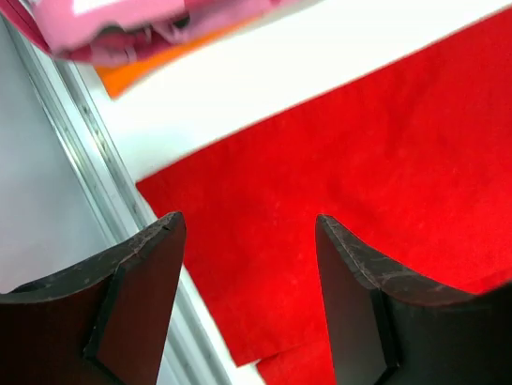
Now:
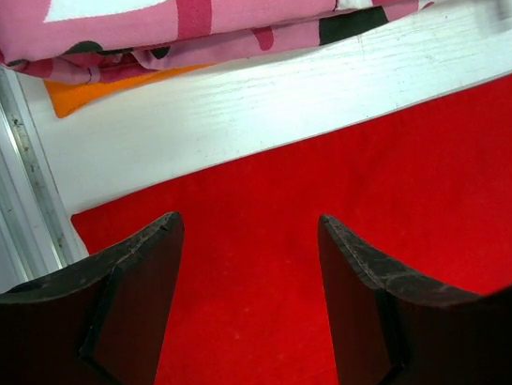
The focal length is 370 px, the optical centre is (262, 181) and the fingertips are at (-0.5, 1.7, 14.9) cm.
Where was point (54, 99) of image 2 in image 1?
[105, 82]
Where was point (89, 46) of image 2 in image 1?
[114, 29]
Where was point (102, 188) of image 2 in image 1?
[158, 155]
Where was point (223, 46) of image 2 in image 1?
[237, 7]
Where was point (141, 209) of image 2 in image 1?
[191, 172]
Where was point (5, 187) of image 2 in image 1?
[86, 167]
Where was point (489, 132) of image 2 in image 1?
out of view
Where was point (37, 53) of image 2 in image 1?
[74, 43]
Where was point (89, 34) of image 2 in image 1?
[110, 18]
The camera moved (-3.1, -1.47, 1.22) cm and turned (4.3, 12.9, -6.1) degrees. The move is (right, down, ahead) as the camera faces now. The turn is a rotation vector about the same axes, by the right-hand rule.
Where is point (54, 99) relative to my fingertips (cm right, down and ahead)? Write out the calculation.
Match in image 1: (105, 82)
Lens distortion: small
With the camera's turn undone = (105, 82) rotated by (-4.3, -12.9, 6.1) degrees = (11, 78)
Shift in x = 11 - 54 = -43 px
Pixels from centre = 11 - 262 = -251 px
Depth = (focal length * move right - pixels from centre * move ahead) / shift = (370 * (-3.1) - (-251) * 1.22) / (-43) = (-1147 - (-306.22)) / (-43) = -840.78 / (-43) = 19.6 cm
Right of the camera = (x - centre x) * depth / focal length = (54 - 262) * 19.6 / 370 = -11.0 cm
Down from the camera = (y - centre y) * depth / focal length = (99 - 181) * 19.6 / 370 = -4.3 cm
From the fingertips = (right, down, depth) - fingertips = (-11.0, -4.3, 19.6) - (-0.5, 1.7, 14.9) = (-10.5, -6.0, 4.7) cm
Between the fingers? no
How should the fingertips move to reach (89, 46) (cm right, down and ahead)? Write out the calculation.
Match in image 1: (114, 29)
Lens distortion: small
With the camera's turn undone = (114, 29) rotated by (-4.3, -12.9, 6.1) degrees = (31, 24)
Shift in x = 31 - 89 = -58 px
Pixels from centre = 31 - 262 = -231 px
Depth = (focal length * move right - pixels from centre * move ahead) / shift = (370 * (-3.1) - (-231) * 1.22) / (-58) = (-1147 - (-281.82)) / (-58) = -865.18 / (-58) = 14.9 cm
Right of the camera ≈ -7.1 cm
Down from the camera ≈ -5.6 cm
From the fingertips = (right, down, depth) - fingertips = (-7.1, -5.6, 14.9) - (-0.5, 1.7, 14.9) = (-6.6, -7.3, 0.0) cm
Between the fingers? no
